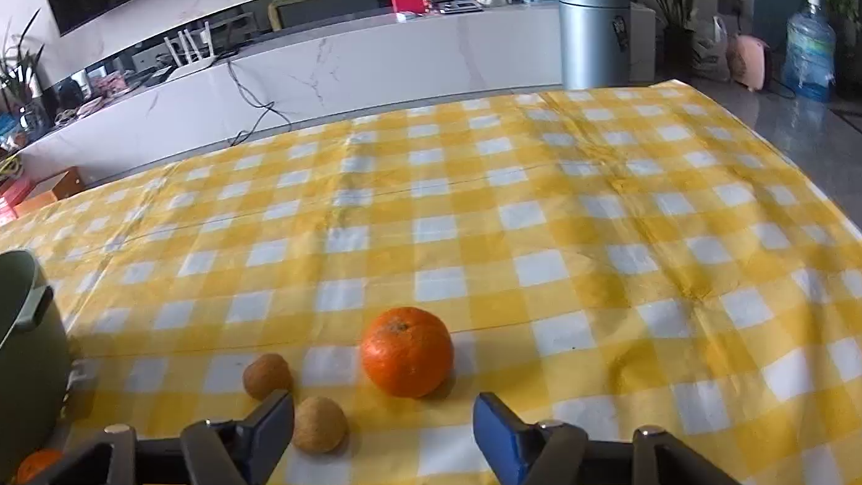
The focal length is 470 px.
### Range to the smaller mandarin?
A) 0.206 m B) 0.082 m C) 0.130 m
A)

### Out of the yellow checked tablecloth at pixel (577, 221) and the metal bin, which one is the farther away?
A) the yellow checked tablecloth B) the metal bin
B)

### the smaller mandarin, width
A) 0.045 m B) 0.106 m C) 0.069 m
A)

